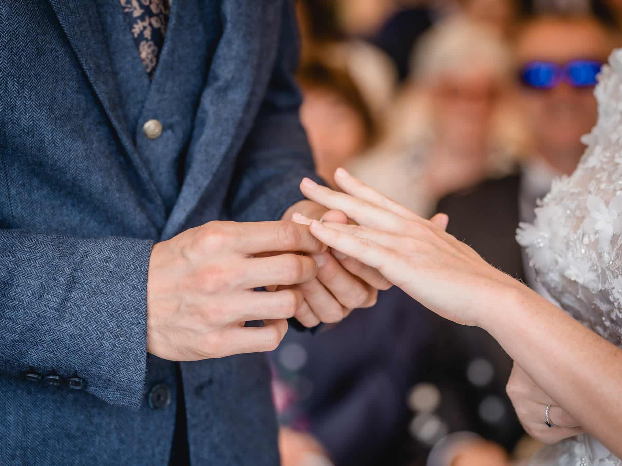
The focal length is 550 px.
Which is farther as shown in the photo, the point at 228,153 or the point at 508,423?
the point at 508,423

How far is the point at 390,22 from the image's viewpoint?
305cm

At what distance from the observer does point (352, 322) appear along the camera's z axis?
2.14 metres

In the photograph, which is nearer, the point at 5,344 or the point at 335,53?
the point at 5,344

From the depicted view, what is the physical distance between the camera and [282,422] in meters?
2.12

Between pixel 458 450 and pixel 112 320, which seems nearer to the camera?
pixel 112 320

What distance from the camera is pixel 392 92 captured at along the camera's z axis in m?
3.08

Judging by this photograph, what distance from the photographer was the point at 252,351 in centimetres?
74

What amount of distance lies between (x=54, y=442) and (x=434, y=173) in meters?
2.35

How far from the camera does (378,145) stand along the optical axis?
2908 mm

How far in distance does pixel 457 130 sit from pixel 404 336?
1.18 metres

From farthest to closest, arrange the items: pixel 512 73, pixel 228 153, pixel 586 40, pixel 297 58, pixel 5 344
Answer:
pixel 512 73, pixel 586 40, pixel 297 58, pixel 228 153, pixel 5 344

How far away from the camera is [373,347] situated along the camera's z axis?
210 cm

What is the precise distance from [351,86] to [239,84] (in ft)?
5.35

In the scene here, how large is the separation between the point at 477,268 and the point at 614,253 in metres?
0.23

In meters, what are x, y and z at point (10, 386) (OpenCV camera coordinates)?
(-0.42, 0.22, 0.77)

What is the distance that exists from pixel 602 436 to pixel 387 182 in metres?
2.29

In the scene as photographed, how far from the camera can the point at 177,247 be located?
2.40 feet

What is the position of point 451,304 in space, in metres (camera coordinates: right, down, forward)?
(0.20, 0.10, 0.80)

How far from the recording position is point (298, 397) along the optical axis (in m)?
2.11

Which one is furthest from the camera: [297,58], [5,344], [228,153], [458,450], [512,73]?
[512,73]

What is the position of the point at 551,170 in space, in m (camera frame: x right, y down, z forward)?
(1.09, -0.28, 2.47)
